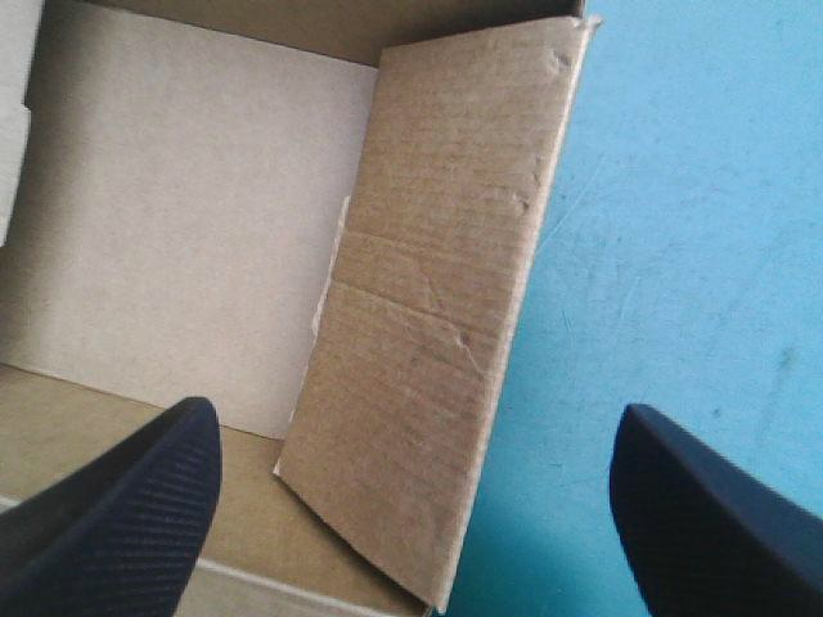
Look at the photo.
[request] How far back from the lens is the box seen at (181,224)? Give it in cm. Answer in JSON.
[reply] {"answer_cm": 29.5}
[request] What is the lateral distance, with direction, from the gripper tips to the box seen at (181,224)? Give it in cm. Answer in JSON. Positive means right.
[reply] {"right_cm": -10.7}
